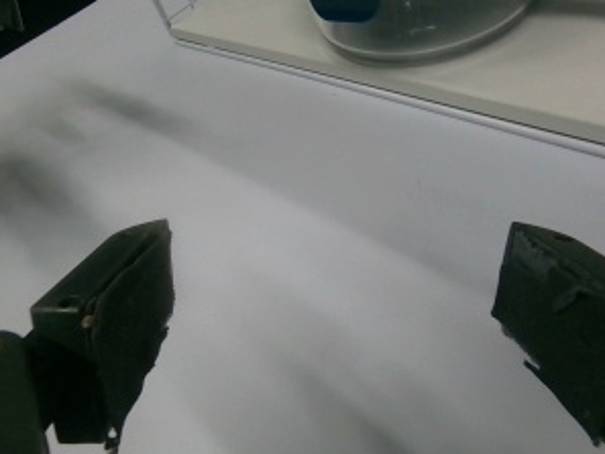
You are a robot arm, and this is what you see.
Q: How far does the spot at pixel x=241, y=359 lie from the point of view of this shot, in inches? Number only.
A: 6.7
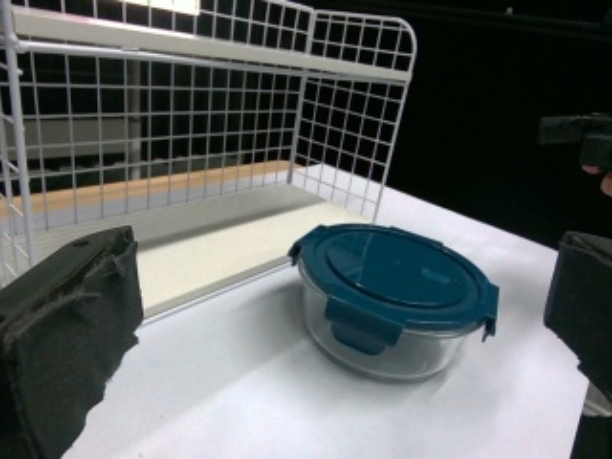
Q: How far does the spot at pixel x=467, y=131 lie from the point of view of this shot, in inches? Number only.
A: 34.2
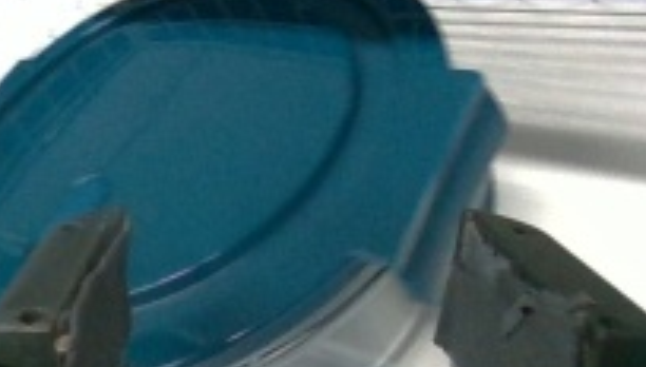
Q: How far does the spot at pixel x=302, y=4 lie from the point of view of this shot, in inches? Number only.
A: 8.2
